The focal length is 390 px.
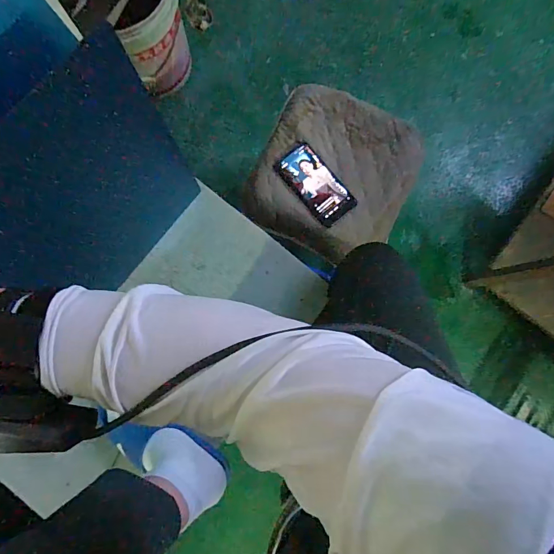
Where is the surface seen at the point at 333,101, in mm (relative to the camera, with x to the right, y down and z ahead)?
(115, -356, 797)

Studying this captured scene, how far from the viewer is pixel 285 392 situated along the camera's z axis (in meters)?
0.20

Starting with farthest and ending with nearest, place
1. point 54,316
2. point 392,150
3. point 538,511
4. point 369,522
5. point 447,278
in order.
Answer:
point 447,278, point 392,150, point 54,316, point 369,522, point 538,511

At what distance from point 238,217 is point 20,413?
0.50 m

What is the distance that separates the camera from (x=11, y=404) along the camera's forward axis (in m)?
0.25

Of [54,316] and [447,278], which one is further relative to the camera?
[447,278]

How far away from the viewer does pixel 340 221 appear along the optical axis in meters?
0.77

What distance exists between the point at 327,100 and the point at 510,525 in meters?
0.80

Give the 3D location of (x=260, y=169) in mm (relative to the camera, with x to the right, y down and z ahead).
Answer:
(-33, -211, 768)

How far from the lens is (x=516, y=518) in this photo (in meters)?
0.12

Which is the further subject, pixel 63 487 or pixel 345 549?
pixel 63 487

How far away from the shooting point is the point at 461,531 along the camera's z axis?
13.3 cm

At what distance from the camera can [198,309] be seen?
24.9 cm

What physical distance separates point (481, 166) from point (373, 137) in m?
0.70

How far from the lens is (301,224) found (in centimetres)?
76.4

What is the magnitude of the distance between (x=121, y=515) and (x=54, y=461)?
0.936 ft

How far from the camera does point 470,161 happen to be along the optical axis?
130.2 cm

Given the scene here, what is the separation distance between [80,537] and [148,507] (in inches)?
2.93

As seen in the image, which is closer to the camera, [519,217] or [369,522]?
[369,522]

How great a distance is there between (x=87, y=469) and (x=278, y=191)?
599 millimetres

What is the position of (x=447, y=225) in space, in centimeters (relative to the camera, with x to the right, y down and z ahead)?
(58.8, -17.9, 135.4)

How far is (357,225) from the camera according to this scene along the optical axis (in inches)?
30.25

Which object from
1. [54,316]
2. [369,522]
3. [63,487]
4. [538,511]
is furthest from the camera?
[63,487]
